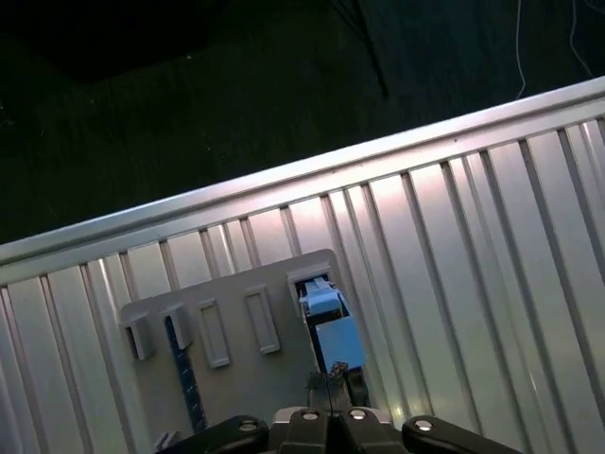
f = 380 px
Operator: how about the spot at pixel (9, 177), is it farther than 80 centimetres from the camera
Robot: yes
Operator: From the camera's point of view, is the spot at pixel (131, 85) more than 70 centimetres away?
Robot: yes
Operator: Say the depth of the spot at pixel (371, 307). Answer in cm.
Robot: 35.2 centimetres
Operator: Distance of the spot at pixel (189, 162) from camera < 200 centimetres?
Robot: yes
